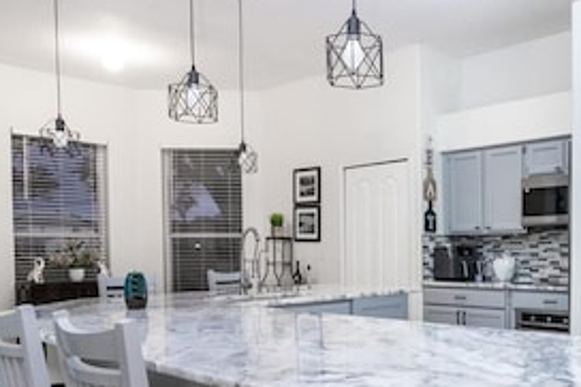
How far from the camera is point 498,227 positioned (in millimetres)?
5084

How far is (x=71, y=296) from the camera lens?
6.36 meters

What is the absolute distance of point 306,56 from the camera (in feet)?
20.2

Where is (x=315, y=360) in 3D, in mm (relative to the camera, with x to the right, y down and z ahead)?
(61, 398, 1561)

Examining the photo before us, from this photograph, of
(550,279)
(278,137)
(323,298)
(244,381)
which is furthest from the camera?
(278,137)

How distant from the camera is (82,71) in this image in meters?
6.86

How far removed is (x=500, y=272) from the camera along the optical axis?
5044mm

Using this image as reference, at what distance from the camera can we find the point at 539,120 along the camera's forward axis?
4.81 m

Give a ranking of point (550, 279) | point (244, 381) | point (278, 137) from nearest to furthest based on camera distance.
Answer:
1. point (244, 381)
2. point (550, 279)
3. point (278, 137)

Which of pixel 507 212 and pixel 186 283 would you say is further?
pixel 186 283

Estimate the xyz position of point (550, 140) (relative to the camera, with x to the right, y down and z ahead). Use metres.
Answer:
(1.93, -0.41, 4.74)

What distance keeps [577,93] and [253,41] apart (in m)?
3.30

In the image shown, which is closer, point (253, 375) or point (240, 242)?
point (253, 375)

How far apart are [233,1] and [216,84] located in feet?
7.14

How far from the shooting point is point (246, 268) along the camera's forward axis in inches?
282

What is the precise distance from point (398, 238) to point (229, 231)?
7.59 feet

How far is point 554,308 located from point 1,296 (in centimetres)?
483

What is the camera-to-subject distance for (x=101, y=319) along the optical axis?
9.37 ft

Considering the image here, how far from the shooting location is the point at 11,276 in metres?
6.53

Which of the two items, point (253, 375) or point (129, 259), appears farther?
point (129, 259)

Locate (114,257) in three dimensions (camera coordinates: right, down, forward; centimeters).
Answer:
(-169, 68, 709)

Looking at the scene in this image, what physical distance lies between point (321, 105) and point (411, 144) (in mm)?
1306

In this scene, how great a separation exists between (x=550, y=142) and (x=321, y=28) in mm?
1988
